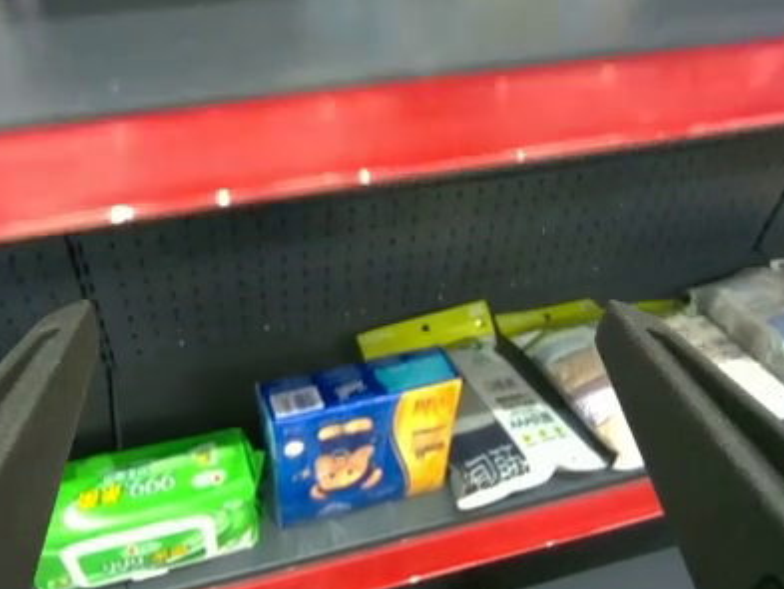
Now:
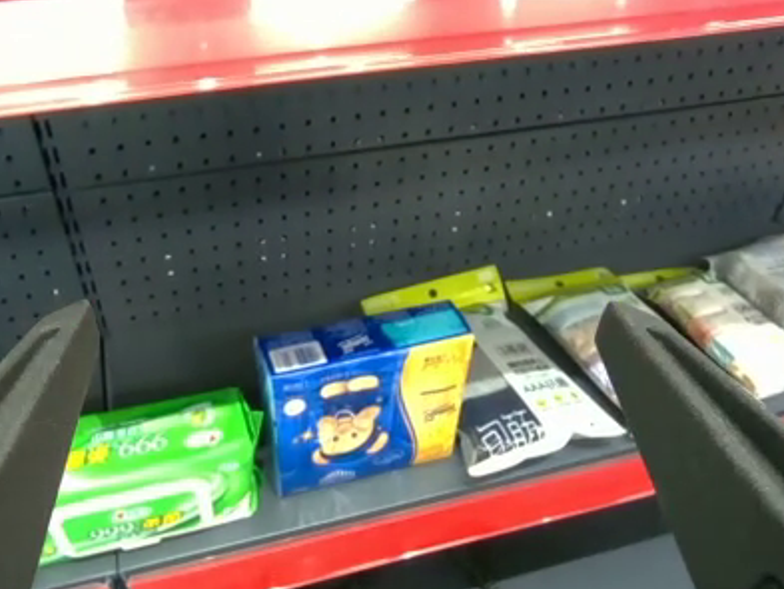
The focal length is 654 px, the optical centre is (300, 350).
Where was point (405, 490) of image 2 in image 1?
[399, 521]
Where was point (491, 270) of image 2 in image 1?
[481, 305]
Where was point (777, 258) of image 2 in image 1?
[753, 293]
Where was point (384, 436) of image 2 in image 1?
[377, 471]
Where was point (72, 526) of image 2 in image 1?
[87, 560]
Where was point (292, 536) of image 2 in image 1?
[293, 565]
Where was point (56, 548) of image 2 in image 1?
[71, 579]
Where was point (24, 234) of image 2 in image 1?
[38, 277]
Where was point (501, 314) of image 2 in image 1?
[490, 349]
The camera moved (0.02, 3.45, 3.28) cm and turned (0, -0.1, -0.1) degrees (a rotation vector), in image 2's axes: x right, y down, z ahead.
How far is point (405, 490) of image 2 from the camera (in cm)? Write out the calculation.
Same point in image 1: (399, 521)
Lens distortion: small
With the camera's turn undone = (399, 521) rotated by (0, 0.1, 0.1) degrees = (400, 521)
Shift in y = 521 - 490 = 31 px
Pixels from centre = 521 - 350 = 171 px
Depth = (focal length × move down - pixels from centre × move ahead) / shift = (654 × 3.45 - 171 × 3.28) / 31 = (2256.3 - 560.88) / 31 = 1695.42 / 31 = 54.7 cm
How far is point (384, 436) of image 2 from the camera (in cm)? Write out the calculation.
Same point in image 1: (377, 471)
Lens distortion: small
With the camera's turn undone = (377, 471) rotated by (0, 0.1, 0.1) degrees = (378, 471)
Shift in y = 471 - 436 = 35 px
Pixels from centre = 471 - 350 = 121 px
Depth = (focal length × move down - pixels from centre × move ahead) / shift = (654 × 3.45 - 121 × 3.28) / 35 = (2256.3 - 396.88) / 35 = 1859.42 / 35 = 53.1 cm
